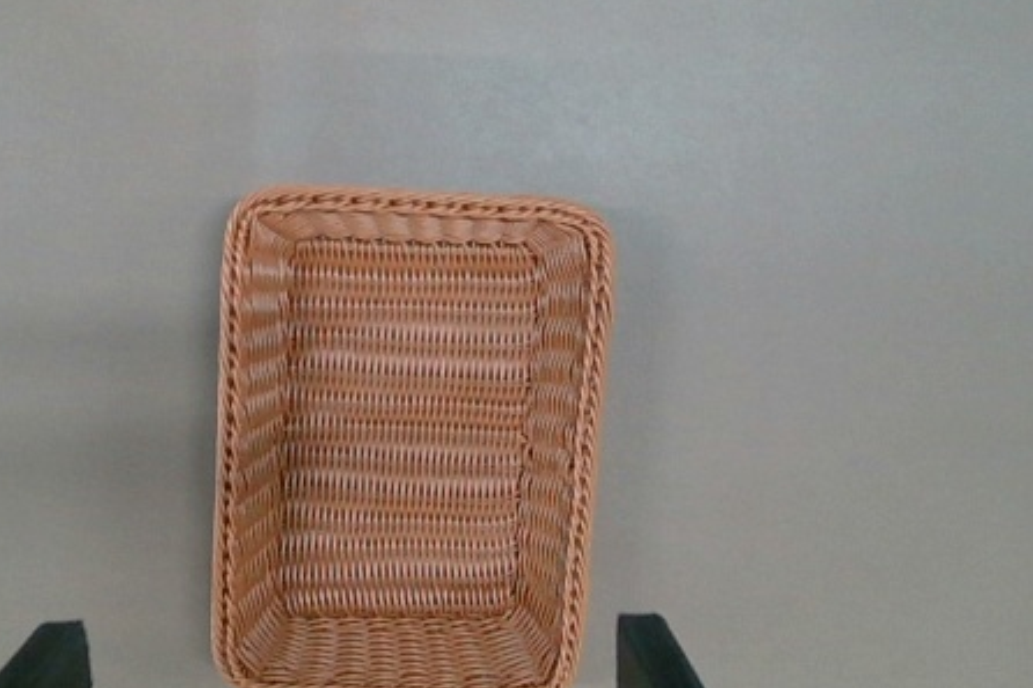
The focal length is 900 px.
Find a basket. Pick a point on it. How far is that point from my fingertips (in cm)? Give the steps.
Where the fingertips would meet: at (354, 633), depth: about 16.4 cm
Basket: at (415, 339), depth: about 62.1 cm
Ahead = object depth - fingertip depth = 62.1 - 16.4 = 45.7 cm
Right of the fingertips: about 1.2 cm
Down from the fingertips: about -3.8 cm
Straight-line distance = sqrt(ahead^2 + right^2 + down^2) = sqrt(45.7^2 + 1.2^2 + (-3.8)^2) = 45.9 cm
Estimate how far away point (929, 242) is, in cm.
61.3
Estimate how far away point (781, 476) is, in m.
0.634
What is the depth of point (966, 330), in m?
0.621
